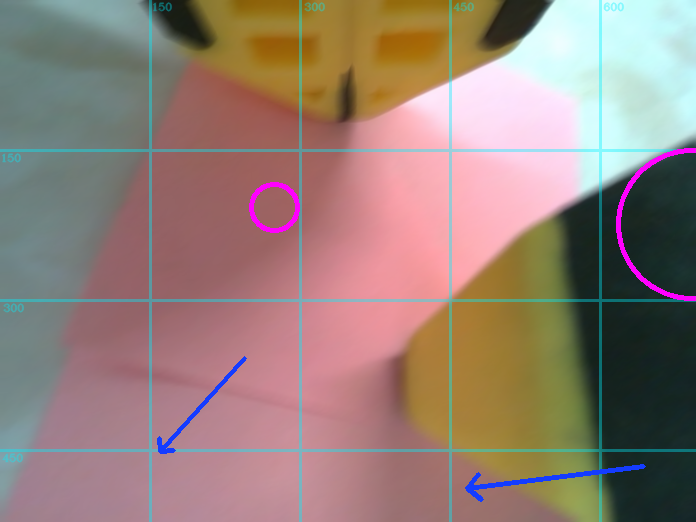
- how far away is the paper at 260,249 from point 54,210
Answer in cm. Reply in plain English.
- About 3.4 cm apart.
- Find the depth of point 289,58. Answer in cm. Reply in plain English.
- Around 7.1 cm.
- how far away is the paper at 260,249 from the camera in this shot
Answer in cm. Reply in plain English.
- The depth is 7.9 cm.
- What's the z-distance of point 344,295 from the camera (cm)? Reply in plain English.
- The depth is 8.3 cm.
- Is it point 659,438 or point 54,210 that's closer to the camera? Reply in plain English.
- Point 659,438 is in front.
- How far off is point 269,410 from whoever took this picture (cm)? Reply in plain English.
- Somewhere near 7.2 cm.
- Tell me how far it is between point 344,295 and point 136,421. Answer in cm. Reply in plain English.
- roughly 4.1 cm
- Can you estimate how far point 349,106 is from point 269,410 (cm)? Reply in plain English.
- That's roughly 5.8 cm.
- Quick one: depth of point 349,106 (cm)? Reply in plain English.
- 8.3 cm or so.
